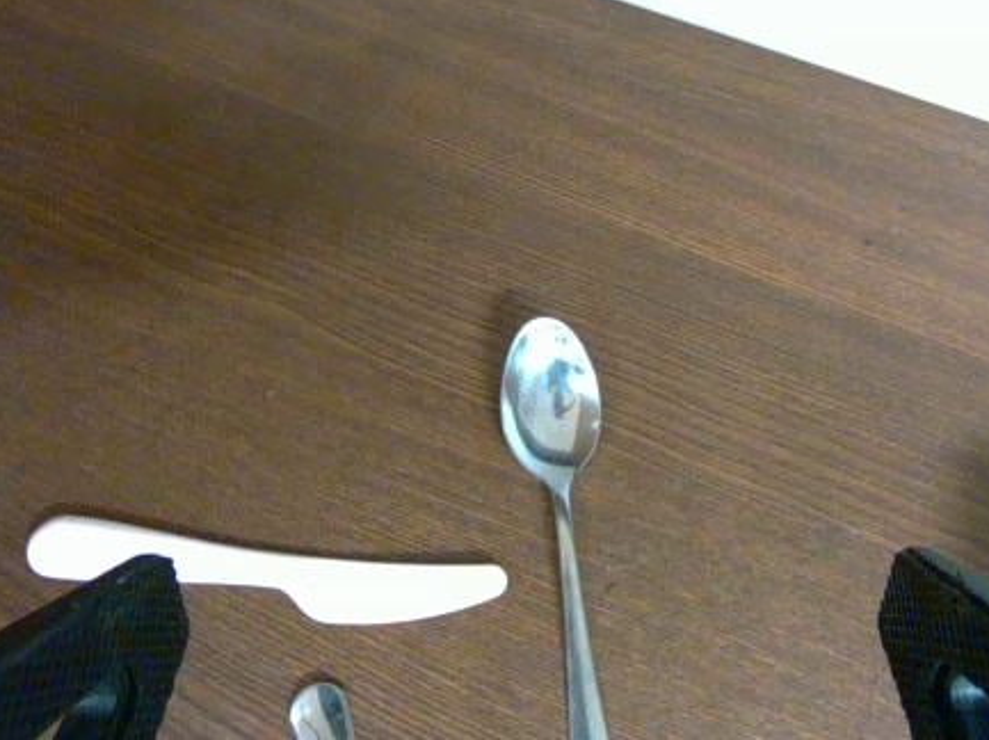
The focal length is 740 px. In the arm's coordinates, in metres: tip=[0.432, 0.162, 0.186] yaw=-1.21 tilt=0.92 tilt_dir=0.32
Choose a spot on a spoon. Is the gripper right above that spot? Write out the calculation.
Spoon: pixel (549, 377)
Where the gripper would land: (505, 664)
Gap right in the picture: about 0.014 m
Gap up in the picture: about 0.104 m
Picture right, in the arm's axes = (cos(yaw), sin(yaw)) = (cos(-1.21), sin(-1.21)) = (0.353, -0.936)
Picture up, in the arm's axes = (-sin(yaw), cos(yaw)) = (0.936, 0.353)
Move = gap right * picture right + gap up * picture up = 0.014 * (0.353, -0.936) + 0.104 * (0.936, 0.353) = (0.102, 0.024) m
Target = tip + move = (0.432, 0.162) + (0.102, 0.024) = (0.534, 0.186) m
Distance to move = sqrt(0.102^2 + 0.024^2) = 0.105 m
Lined up (within 0.02 m)? 0.105 >= 0.02, so no
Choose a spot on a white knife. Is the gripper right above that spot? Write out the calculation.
White knife: pixel (350, 592)
Where the gripper would land: (505, 664)
Gap right in the picture: about -0.059 m
Gap up in the picture: about 0.024 m
Picture right, in the arm's axes = (cos(yaw), sin(yaw)) = (cos(-1.21), sin(-1.21)) = (0.353, -0.936)
Picture up, in the arm's axes = (-sin(yaw), cos(yaw)) = (0.936, 0.353)
Move = gap right * picture right + gap up * picture up = -0.059 * (0.353, -0.936) + 0.024 * (0.936, 0.353) = (0.002, 0.064) m
Target = tip + move = (0.432, 0.162) + (0.002, 0.064) = (0.434, 0.226) m
Distance to move = sqrt(0.002^2 + 0.064^2) = 0.064 m
Lined up (within 0.02 m)? 0.064 >= 0.02, so no
